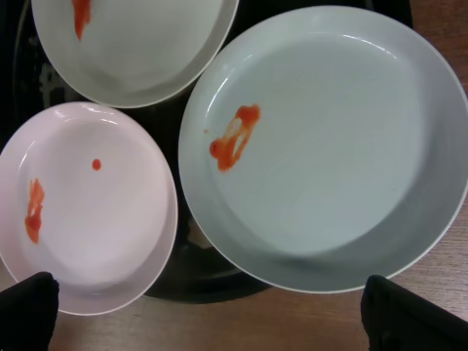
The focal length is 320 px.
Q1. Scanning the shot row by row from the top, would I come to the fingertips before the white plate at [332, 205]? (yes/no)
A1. No.

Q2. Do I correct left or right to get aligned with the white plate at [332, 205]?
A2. That's right.

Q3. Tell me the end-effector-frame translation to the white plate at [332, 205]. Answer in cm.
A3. The gripper should go 9.0cm right, 4.4cm down and 12.8cm forward.

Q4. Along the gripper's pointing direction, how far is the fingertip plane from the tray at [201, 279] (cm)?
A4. I'd say 14.6cm.

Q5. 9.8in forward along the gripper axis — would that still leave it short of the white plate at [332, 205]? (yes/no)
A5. no

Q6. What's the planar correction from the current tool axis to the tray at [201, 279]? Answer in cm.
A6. The alignment correction needed for the tray at [201, 279] in the end effector's frame is 0.7cm left and 13.1cm down.

